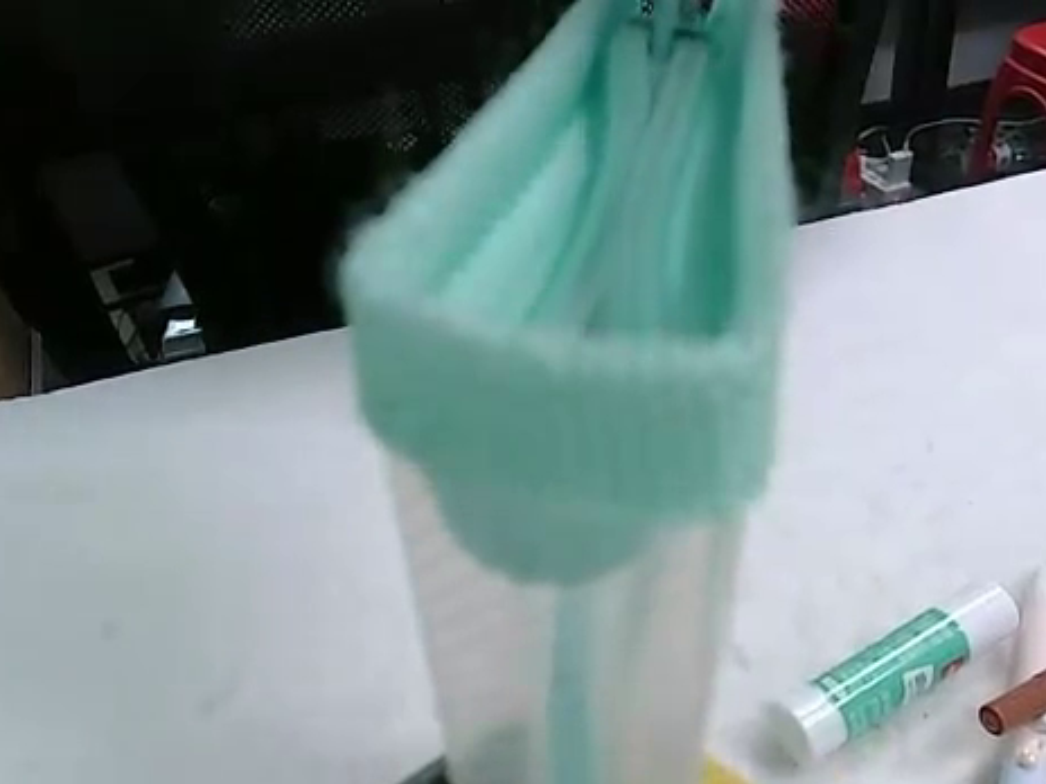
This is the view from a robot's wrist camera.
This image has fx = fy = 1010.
Operator: What's the actual width across the glue stick?
Robot: ~1.9 cm
Operator: Depth to the glue stick, please.
Robot: ~28.4 cm
